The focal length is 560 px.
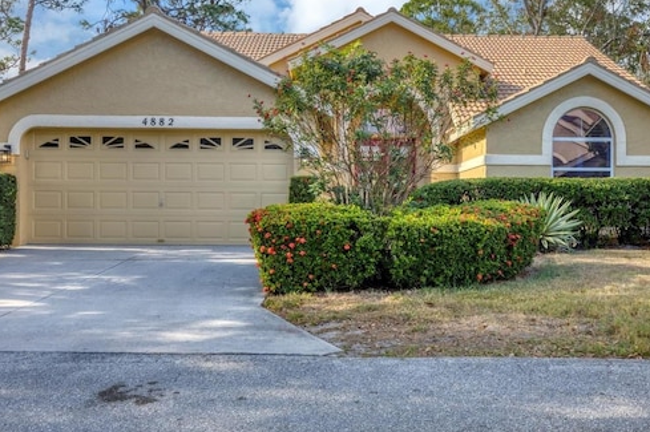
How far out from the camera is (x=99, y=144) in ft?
43.5

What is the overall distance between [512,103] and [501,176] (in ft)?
5.64

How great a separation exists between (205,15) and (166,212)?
22474 mm

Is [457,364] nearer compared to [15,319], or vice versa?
[457,364]

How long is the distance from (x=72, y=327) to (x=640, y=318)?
18.3 ft

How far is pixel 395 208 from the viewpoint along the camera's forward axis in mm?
8782

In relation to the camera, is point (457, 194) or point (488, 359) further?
point (457, 194)

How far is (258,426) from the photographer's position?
3346 millimetres

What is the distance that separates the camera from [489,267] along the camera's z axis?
289 inches

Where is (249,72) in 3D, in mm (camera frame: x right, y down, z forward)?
(-1695, -3236, 12693)

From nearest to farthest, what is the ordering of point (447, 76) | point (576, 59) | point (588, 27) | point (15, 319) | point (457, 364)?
point (457, 364) → point (15, 319) → point (447, 76) → point (576, 59) → point (588, 27)

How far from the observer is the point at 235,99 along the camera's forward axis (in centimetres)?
1289

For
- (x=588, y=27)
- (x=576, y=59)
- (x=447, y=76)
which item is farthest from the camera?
(x=588, y=27)

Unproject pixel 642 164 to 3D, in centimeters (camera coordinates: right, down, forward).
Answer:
(770, -126, 1309)

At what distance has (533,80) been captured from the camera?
1589 centimetres

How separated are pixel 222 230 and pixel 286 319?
7700 millimetres

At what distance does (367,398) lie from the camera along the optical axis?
12.2ft

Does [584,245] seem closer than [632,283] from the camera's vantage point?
No

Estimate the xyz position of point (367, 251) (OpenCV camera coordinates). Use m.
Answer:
(0.54, 0.45, 7.05)

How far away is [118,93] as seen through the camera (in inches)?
512

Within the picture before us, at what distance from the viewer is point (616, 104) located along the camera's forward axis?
1304cm

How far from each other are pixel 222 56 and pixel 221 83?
1.95 ft

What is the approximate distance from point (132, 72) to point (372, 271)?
872cm
